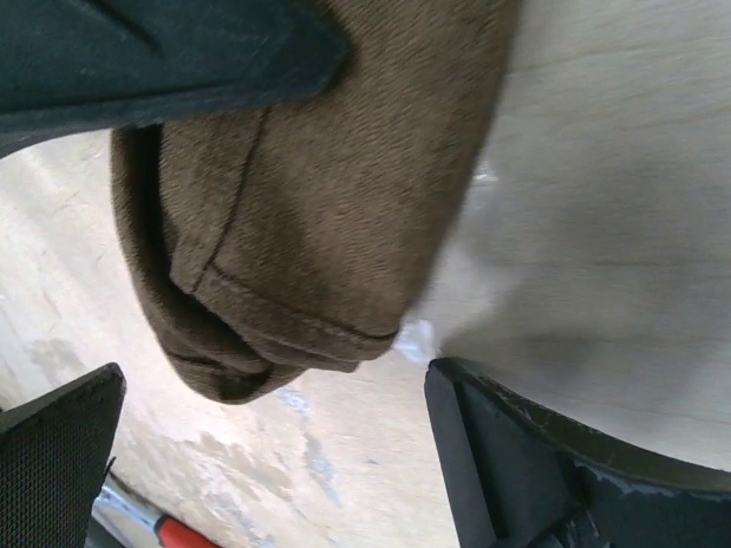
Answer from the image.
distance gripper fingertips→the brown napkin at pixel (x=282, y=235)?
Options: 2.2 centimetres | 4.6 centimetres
4.6 centimetres

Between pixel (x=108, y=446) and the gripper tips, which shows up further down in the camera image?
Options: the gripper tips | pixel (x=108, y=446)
pixel (x=108, y=446)

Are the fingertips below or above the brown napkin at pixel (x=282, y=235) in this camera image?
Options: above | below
below

